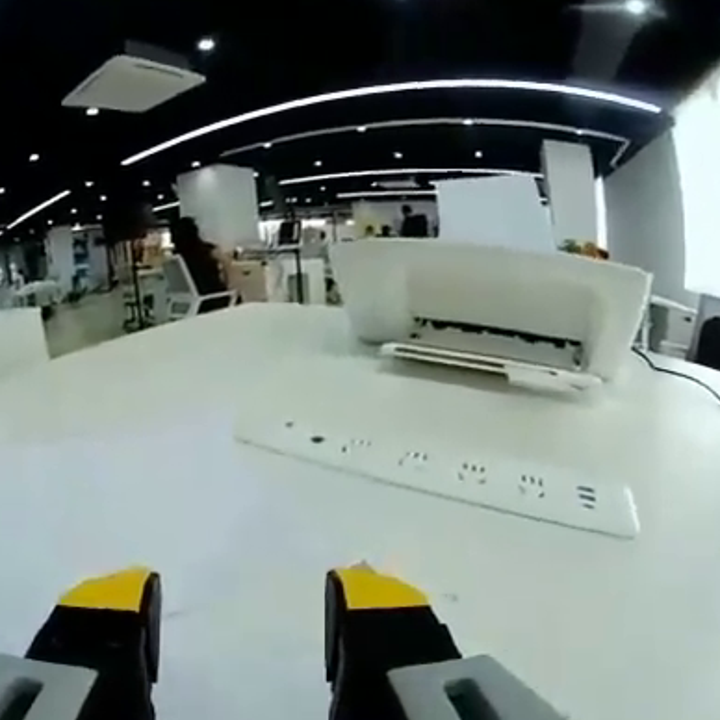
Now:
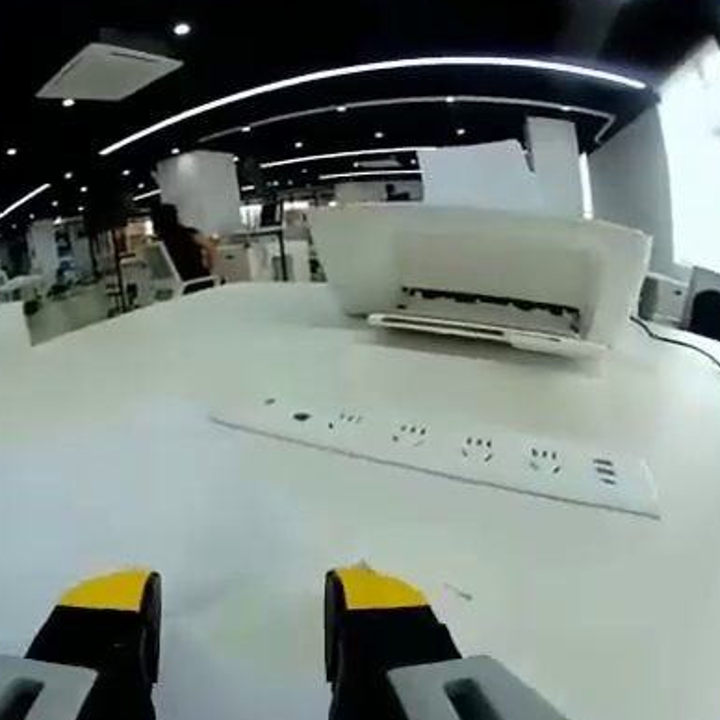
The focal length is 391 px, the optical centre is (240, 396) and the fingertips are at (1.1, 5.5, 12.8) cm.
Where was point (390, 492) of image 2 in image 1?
[392, 509]
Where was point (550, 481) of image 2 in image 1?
[536, 504]
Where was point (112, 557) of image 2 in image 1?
[122, 556]
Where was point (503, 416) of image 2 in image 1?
[500, 444]
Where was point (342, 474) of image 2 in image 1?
[344, 490]
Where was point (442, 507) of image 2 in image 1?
[437, 523]
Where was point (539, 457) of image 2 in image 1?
[527, 482]
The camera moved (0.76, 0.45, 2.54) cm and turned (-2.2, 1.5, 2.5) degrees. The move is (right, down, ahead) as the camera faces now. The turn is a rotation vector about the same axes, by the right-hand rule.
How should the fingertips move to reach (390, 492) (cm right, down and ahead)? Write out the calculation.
Match in image 1: (392, 509)
Lens distortion: too large to triangulate
Depth by eye ≈ 17.4 cm
Right of the camera ≈ 7.2 cm
Down from the camera ≈ 4.6 cm
From the fingertips = (right, down, depth) - fingertips = (7.2, 4.6, 17.4) - (1.1, 5.5, 12.8) = (6.1, -0.9, 4.6) cm
If I closed now, would that point be between the fingertips? no
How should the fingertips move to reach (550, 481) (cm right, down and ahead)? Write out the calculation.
Match in image 1: (536, 504)
Lens distortion: noticeable, but triangulation still works here
Corrected for the turn = (536, 504) rotated by (2.2, -1.5, -2.5) degrees = (522, 474)
Parallax in x = 522 - 550 = -28 px
Pixels from centre = 522 - 240 = 282 px
Depth = (focal length * move right - pixels from centre * move ahead) / parallax = (391 * 0.76 - 282 * 2.54) / (-28) = (297.16 - 716.28) / (-28) = -419.12 / (-28) = 15.0 cm
Right of the camera ≈ 15.8 cm
Down from the camera ≈ 4.3 cm
From the fingertips = (right, down, depth) - fingertips = (15.8, 4.3, 15.0) - (1.1, 5.5, 12.8) = (14.7, -1.2, 2.2) cm
If I closed now, would that point be between the fingertips? no
